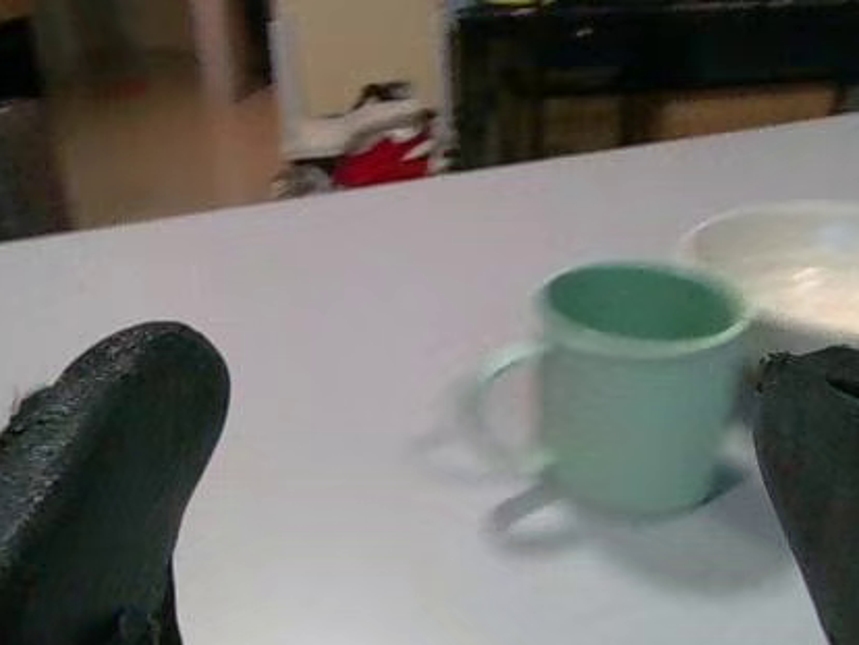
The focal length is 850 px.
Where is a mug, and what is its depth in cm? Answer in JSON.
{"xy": [635, 384], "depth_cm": 31.6}
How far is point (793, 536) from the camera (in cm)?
9.3
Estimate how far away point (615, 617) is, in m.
0.30
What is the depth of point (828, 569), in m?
0.09
